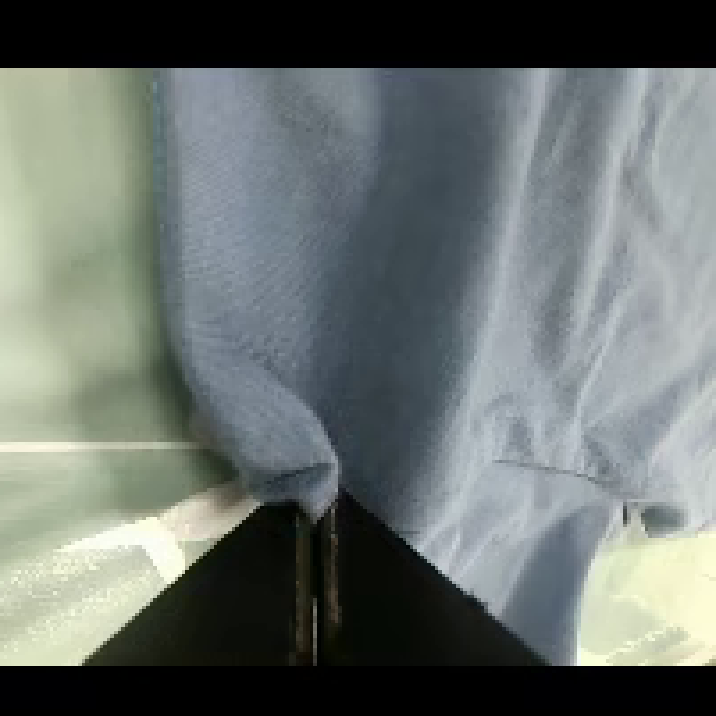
Question: Depth to the spot at pixel x=251, y=219, please. Tell me briefly.
Answer: Close to 13.5 cm.

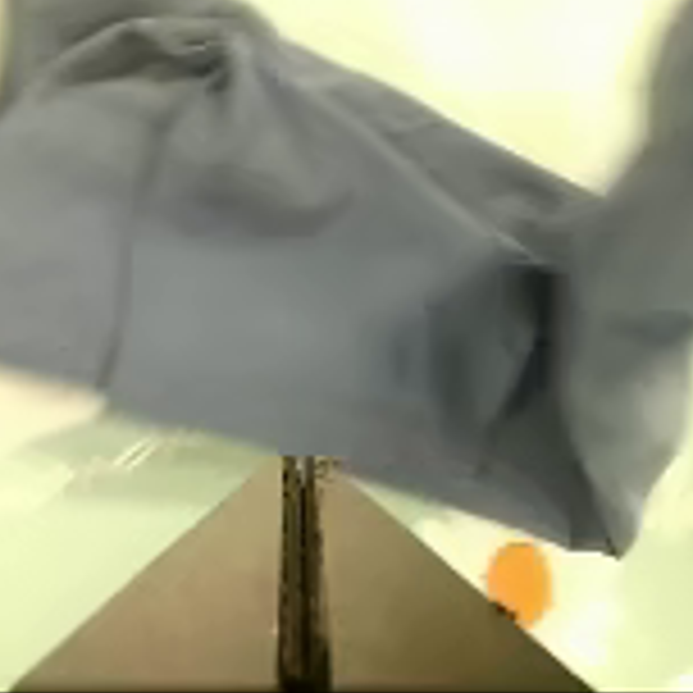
Question: Depth to the spot at pixel x=248, y=120, please. Tell me briefly.
Answer: Close to 44.3 cm.

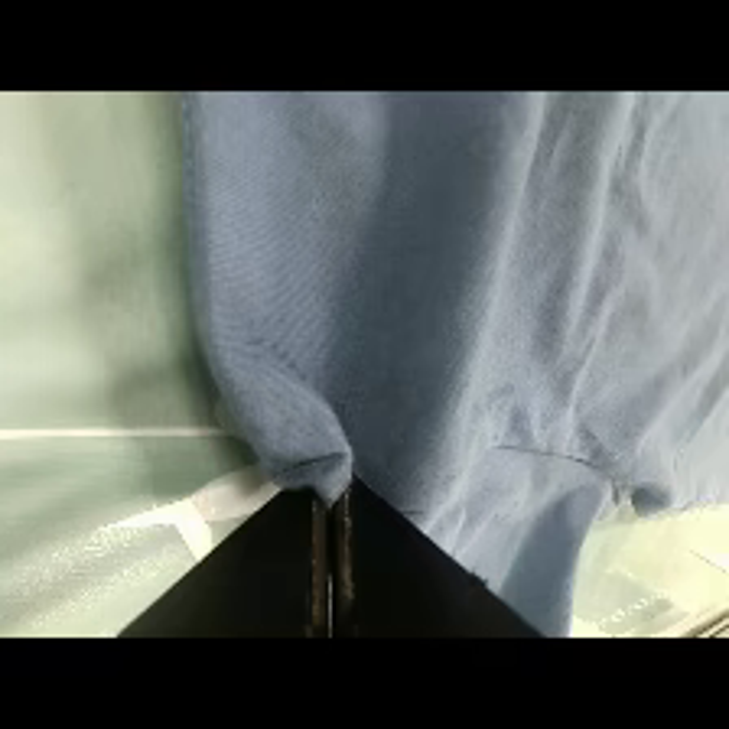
Question: Depth to the spot at pixel x=131, y=206, please. Tell me briefly.
Answer: Close to 12.0 cm.

